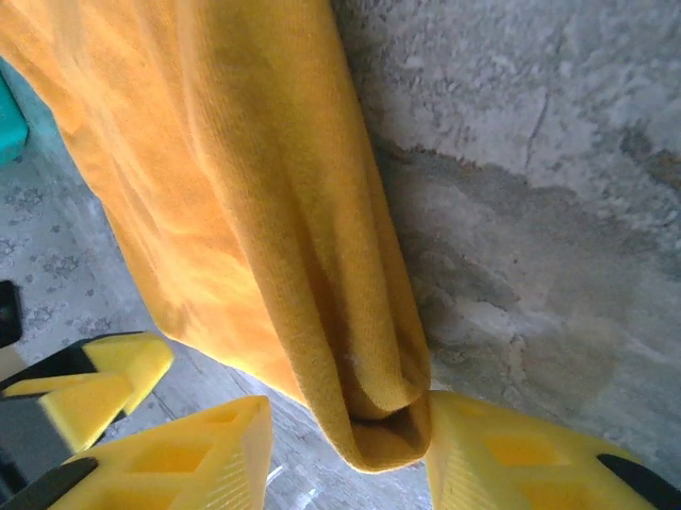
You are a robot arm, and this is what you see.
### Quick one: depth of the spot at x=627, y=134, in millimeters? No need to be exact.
49

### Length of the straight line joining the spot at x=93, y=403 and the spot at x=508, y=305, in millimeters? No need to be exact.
232

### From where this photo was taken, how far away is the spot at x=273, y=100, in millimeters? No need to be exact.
63

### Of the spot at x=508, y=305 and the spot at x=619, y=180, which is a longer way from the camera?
spot at x=508, y=305

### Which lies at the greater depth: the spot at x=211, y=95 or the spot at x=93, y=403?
spot at x=93, y=403

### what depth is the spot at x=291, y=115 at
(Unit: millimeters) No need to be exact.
65

